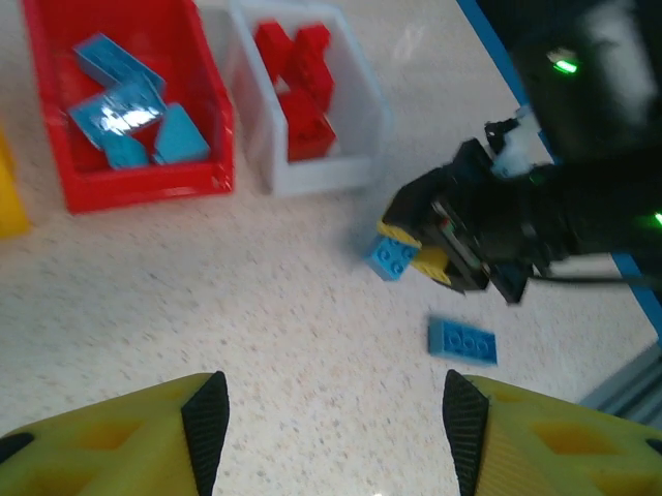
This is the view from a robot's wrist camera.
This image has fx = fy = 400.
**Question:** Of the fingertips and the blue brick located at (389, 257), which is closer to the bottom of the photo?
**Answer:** The fingertips.

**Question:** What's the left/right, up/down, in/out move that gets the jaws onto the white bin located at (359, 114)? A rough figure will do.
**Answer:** Right 0.02 m, up 0.01 m, forward 0.35 m.

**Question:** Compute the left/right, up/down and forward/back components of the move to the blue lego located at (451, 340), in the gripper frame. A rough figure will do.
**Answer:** Right 0.11 m, down 0.18 m, forward 0.23 m.

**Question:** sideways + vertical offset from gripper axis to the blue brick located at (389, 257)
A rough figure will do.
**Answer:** Right 0.04 m, down 0.09 m.

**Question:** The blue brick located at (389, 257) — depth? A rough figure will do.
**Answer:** 0.34 m.

